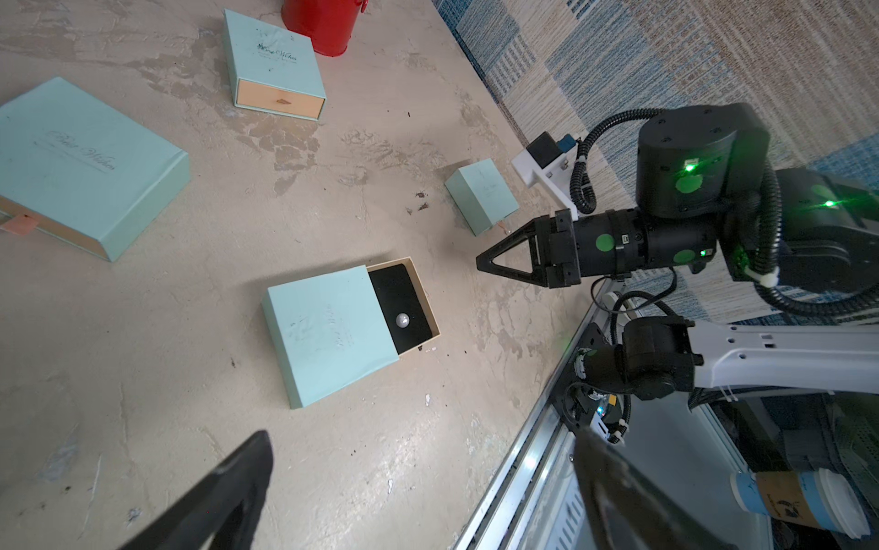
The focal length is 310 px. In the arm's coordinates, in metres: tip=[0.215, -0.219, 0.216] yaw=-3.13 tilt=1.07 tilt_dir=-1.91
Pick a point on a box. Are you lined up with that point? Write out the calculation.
Box: pixel (93, 174)
Going straight down, the gripper lands at: (292, 444)
Error right in the picture ≈ -0.161 m
Error up in the picture ≈ 0.146 m
Picture right, in the arm's axes = (cos(yaw), sin(yaw)) = (cos(-3.13), sin(-3.13)) = (-1.000, -0.012)
Picture up, in the arm's axes = (-sin(yaw), cos(yaw)) = (0.012, -1.000)
Move = error right × picture right + error up × picture up = -0.161 × (-1.000, -0.012) + 0.146 × (0.012, -1.000) = (0.163, -0.144) m
Goal = tip + move = (0.215, -0.219) + (0.163, -0.144) = (0.378, -0.363) m
Length of the move = √(0.163² + (-0.144)²) = 0.217 m
Lined up (within 0.02 m)? 0.217 ≥ 0.02, so no
